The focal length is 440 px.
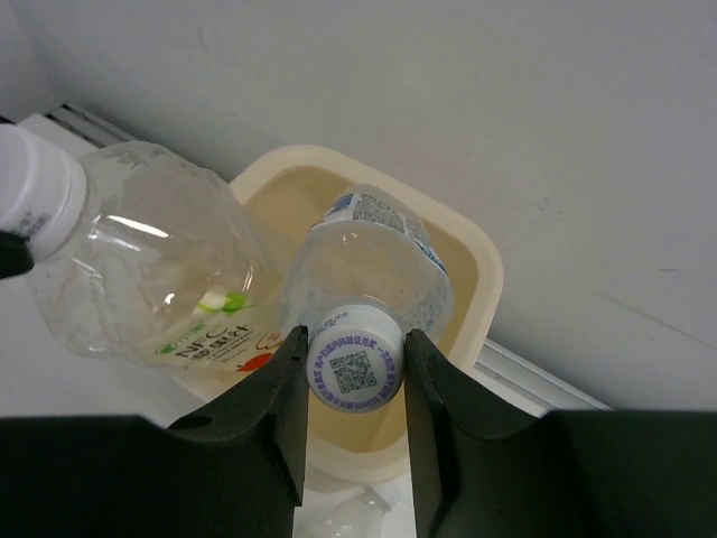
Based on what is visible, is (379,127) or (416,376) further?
(379,127)

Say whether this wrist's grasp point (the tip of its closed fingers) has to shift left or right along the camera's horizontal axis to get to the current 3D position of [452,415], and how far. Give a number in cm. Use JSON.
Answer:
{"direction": "right", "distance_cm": 1.8}

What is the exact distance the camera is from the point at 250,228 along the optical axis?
19.9 cm

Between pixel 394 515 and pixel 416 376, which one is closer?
pixel 416 376

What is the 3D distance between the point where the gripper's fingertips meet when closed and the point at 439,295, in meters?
0.046

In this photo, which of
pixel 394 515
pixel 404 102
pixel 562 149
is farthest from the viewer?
pixel 394 515

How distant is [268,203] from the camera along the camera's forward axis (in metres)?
0.335

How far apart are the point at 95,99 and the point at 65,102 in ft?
0.173

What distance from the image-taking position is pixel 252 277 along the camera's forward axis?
0.611 feet

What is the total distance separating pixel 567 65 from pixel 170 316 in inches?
13.35

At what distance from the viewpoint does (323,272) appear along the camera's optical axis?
163mm

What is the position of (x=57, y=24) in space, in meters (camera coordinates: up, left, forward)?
(0.352, 0.435, 0.614)

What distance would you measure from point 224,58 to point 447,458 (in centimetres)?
54.7

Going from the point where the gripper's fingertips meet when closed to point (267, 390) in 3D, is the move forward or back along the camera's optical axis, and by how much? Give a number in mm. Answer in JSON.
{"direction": "back", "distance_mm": 56}

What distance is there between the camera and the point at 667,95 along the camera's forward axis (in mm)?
322

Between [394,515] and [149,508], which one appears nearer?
[149,508]

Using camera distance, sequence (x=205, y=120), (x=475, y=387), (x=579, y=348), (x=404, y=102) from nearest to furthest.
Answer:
(x=475, y=387), (x=404, y=102), (x=579, y=348), (x=205, y=120)

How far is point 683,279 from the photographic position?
16.47 inches

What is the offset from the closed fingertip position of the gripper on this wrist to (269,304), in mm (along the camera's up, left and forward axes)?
(8, 41, 51)

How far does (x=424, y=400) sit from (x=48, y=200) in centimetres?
11.9

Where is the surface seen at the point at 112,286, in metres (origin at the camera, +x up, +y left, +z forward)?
(-0.004, 0.090, 0.155)

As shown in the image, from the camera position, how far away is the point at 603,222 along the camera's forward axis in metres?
0.419

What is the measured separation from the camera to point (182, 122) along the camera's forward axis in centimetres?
63.2

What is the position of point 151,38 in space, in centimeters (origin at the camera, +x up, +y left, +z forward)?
(29.3, 26.7, 54.3)

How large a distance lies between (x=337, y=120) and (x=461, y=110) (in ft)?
0.478

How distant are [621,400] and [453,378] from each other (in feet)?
1.965

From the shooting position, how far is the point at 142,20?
1.738 ft
